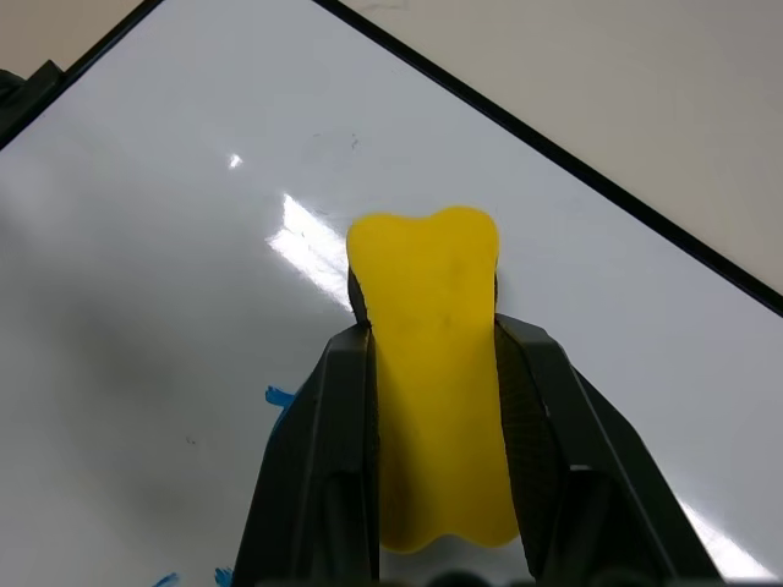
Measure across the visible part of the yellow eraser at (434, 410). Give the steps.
True span ≈ 6.2 cm
Edges: (421, 218), (443, 534)
Span in pixels = √((443 − 421)² + (534 − 218)²) = 317 px
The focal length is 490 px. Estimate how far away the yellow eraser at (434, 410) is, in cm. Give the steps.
Depth = focal length × true span / span in pixels = 490 × 6.2 / 317 = 9.6 cm
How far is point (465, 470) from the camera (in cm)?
9.0
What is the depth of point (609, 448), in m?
0.064
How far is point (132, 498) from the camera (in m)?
0.111
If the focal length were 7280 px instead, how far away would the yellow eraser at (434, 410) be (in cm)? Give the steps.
Depth = focal length × true span / span in pixels = 7280 × 6.2 / 317 = 142.4 cm
